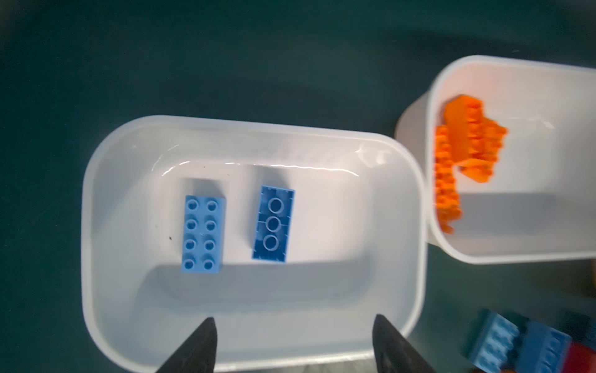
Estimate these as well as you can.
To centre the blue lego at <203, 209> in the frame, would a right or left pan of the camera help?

left

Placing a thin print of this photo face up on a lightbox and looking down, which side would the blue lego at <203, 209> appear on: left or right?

left

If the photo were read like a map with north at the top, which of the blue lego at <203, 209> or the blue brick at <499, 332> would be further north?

the blue lego

